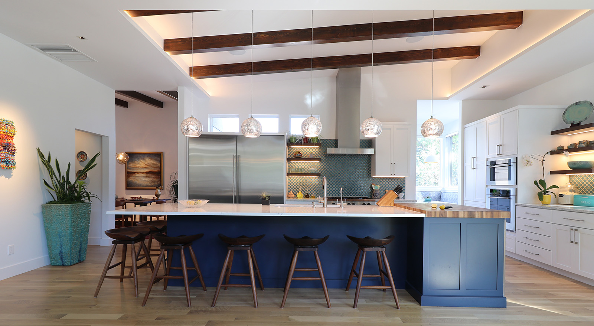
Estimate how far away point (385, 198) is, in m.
3.988
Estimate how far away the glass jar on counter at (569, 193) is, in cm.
456.8
